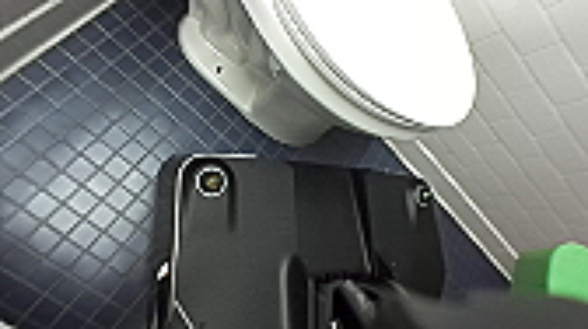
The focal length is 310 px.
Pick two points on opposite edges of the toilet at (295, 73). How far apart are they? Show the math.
Real size ≈ 66.1 cm
Endpoints: (201, 73), (470, 73)
Apparent size = 470 - 201 = 269 px
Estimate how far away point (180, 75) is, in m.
0.857
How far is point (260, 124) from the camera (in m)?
0.932
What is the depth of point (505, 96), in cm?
82.0
